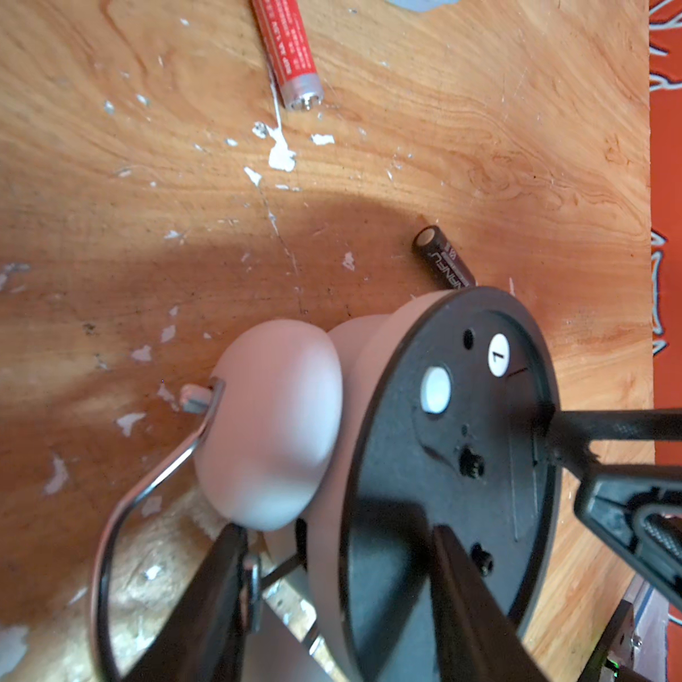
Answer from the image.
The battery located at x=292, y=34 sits 13.7 cm from the gripper's fingertips.
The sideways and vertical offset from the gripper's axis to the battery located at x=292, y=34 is 1.8 cm to the left and 11.1 cm up.
